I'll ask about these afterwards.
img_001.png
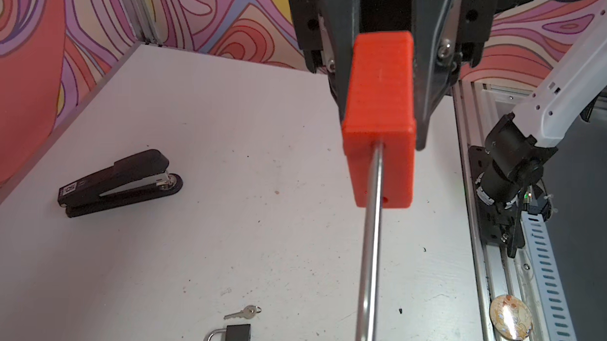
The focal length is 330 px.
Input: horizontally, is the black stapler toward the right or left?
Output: left
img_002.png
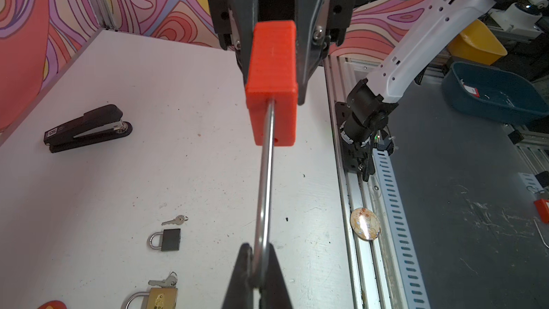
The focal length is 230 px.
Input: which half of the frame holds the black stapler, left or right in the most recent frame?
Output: left
